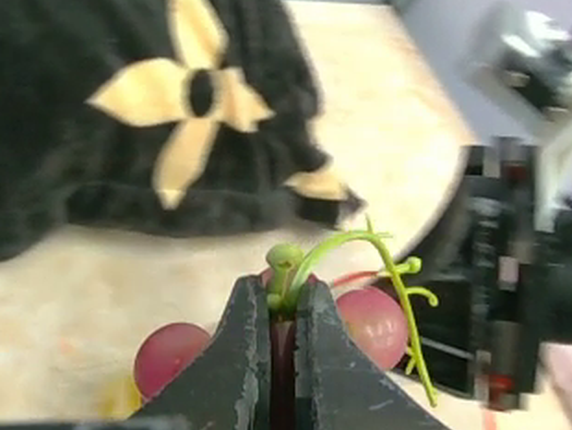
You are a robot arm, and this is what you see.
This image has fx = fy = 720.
Between the stem near (288,299) and pixel (207,87), the distance is 38.5 cm.
The stem near (288,299) appears at a camera distance of 13.3 cm.
Measured in 3D, the distance from pixel (357,170) to pixel (353,189) is 3.1 cm.
